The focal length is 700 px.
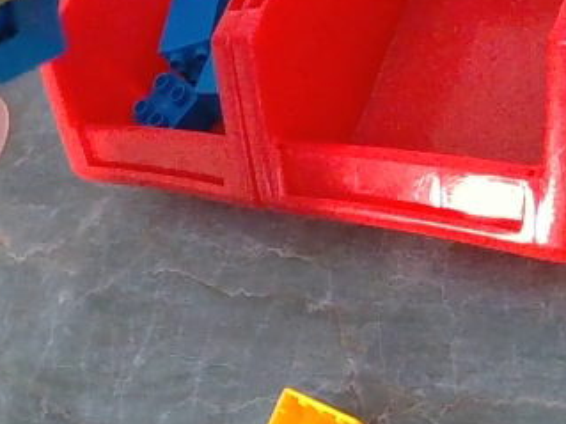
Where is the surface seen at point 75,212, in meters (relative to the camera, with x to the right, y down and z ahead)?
(-0.114, 0.000, 0.382)

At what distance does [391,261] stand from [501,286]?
0.04 metres

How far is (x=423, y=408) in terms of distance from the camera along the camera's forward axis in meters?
0.23

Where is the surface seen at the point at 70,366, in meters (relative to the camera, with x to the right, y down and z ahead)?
(-0.103, 0.075, 0.330)

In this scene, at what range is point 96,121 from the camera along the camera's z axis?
0.34m

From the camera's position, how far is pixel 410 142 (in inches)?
11.22

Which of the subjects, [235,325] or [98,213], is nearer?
[235,325]

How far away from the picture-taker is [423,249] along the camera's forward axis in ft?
0.86

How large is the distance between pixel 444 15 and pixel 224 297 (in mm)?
155

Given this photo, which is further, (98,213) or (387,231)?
(98,213)

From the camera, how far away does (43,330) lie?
35.1 centimetres

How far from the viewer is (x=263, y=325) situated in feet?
0.93

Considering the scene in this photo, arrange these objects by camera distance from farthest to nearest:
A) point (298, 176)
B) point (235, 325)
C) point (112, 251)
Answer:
point (112, 251) → point (235, 325) → point (298, 176)

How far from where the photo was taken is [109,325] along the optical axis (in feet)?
1.08

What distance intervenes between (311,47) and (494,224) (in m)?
0.10

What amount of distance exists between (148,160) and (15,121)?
0.598 feet

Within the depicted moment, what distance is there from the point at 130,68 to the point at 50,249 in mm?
108

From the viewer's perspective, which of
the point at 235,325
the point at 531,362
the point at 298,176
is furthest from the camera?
the point at 235,325

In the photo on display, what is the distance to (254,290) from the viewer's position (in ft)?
0.97

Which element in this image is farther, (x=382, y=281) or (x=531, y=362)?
(x=382, y=281)

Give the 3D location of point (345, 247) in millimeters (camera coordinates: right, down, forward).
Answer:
(25, 15, 281)

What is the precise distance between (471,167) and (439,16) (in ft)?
0.38

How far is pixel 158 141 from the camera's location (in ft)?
1.00
